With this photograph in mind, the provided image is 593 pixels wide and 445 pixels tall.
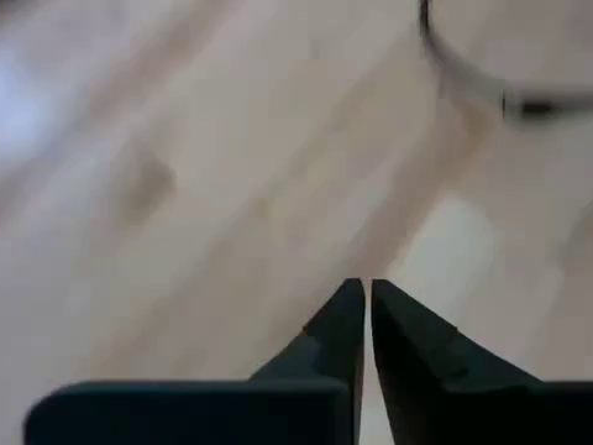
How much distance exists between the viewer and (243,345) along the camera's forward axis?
229 millimetres

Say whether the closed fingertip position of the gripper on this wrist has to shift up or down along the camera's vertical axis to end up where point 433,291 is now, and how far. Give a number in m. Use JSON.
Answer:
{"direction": "down", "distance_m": 0.021}

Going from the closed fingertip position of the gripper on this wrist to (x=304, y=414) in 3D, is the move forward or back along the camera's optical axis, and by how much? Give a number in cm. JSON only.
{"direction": "back", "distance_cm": 7.3}

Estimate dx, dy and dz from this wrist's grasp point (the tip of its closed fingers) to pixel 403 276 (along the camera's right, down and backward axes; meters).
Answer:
(0.046, 0.013, -0.131)

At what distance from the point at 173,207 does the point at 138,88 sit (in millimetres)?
87

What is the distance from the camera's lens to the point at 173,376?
22.5 centimetres

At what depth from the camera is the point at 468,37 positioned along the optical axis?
0.937 ft

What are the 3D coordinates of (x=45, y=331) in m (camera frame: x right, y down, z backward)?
(-0.138, 0.061, -0.232)

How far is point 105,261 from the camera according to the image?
9.54 inches

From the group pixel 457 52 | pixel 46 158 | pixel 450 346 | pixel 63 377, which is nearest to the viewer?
pixel 450 346

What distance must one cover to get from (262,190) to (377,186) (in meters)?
0.073

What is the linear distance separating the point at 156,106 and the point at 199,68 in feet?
0.130

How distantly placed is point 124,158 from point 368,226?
15.9 cm

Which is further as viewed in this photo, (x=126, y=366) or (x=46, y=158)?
(x=46, y=158)

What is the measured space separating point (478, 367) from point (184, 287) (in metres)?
0.202

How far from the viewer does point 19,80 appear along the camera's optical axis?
275 millimetres

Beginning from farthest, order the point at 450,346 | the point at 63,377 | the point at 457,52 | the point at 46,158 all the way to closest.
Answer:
1. the point at 457,52
2. the point at 46,158
3. the point at 63,377
4. the point at 450,346

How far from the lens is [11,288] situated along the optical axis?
239mm

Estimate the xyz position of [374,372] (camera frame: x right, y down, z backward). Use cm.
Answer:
(4.5, 8.5, -22.3)

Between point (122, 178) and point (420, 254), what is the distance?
0.623 ft

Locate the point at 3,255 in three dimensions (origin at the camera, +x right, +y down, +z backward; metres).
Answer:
(-0.168, 0.019, -0.244)

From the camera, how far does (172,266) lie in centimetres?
24.1

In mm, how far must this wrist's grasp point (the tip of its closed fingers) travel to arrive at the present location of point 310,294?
130

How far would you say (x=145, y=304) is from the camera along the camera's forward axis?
23.6cm

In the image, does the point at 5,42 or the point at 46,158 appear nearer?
the point at 46,158

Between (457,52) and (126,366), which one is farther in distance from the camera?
(457,52)

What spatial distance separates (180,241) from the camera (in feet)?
0.805
